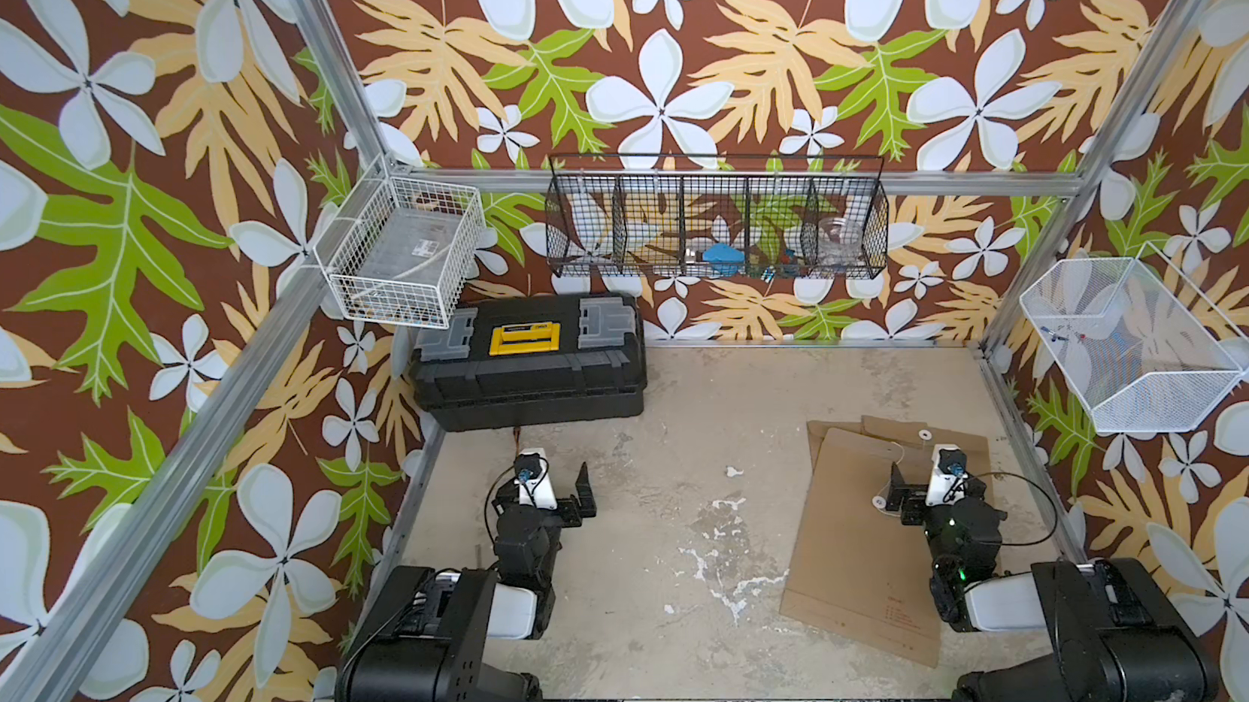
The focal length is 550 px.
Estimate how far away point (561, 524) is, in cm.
81.3
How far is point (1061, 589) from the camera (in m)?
0.49
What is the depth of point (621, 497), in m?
1.00
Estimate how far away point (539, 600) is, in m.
0.69
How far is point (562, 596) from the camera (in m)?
0.88
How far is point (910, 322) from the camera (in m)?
1.23
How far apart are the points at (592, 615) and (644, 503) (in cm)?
20.8
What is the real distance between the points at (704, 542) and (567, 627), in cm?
25.5
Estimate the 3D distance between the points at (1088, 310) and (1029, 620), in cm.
64.3
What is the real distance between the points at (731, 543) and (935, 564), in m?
0.33
